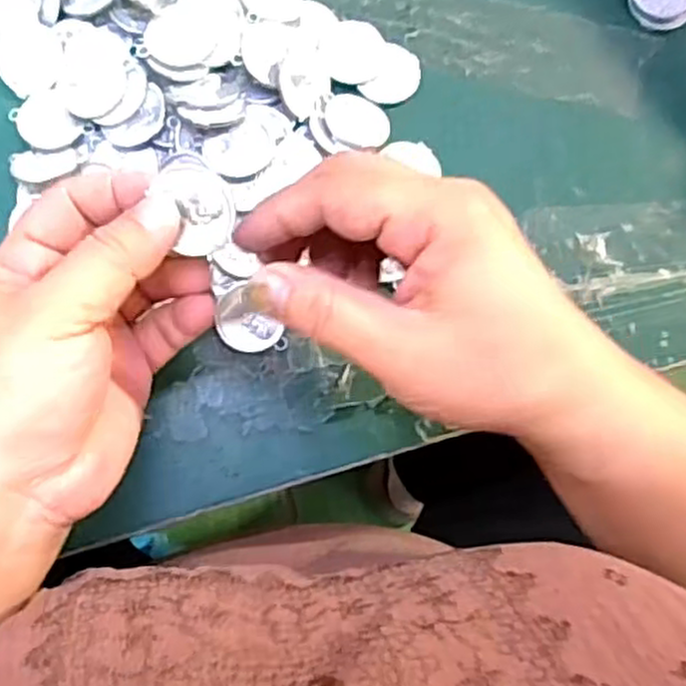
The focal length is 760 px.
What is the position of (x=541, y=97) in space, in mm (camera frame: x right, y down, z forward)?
(87, -111, 366)

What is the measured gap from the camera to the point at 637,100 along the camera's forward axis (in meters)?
0.37

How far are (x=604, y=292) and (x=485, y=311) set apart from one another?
149mm

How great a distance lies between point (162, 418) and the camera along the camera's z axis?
1.003 ft

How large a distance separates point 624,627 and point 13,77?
12.29 inches

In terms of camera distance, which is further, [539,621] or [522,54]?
[522,54]

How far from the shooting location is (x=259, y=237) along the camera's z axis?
0.25m

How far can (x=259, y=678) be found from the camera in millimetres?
190

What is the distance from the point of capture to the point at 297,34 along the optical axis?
1.113ft

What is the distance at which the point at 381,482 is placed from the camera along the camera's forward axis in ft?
3.33

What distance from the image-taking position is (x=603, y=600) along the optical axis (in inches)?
8.44

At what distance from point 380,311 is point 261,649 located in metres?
0.10

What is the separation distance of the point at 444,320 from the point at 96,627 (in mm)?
129

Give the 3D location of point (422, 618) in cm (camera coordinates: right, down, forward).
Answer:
(2.0, 7.6, 20.7)

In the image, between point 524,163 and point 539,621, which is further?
point 524,163

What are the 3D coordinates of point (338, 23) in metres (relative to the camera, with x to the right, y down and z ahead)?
(-0.005, -0.143, 0.352)

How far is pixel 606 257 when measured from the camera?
35.4cm

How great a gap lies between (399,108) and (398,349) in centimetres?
16.2

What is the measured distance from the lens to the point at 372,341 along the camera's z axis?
23.0cm

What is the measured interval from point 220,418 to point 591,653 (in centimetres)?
16.5
